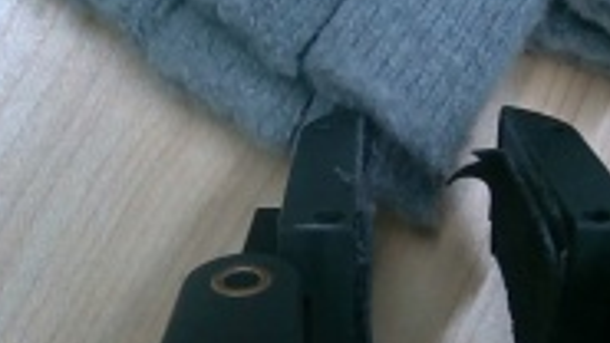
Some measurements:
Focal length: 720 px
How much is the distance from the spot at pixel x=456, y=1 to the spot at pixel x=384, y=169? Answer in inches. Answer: 1.1
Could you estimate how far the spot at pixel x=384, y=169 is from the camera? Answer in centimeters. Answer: 9.5
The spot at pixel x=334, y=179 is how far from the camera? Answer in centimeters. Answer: 8.0
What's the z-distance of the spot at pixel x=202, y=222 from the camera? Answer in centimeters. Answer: 10.9
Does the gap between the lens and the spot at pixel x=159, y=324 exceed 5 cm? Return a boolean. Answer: true
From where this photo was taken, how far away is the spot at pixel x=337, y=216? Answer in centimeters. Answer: 7.4
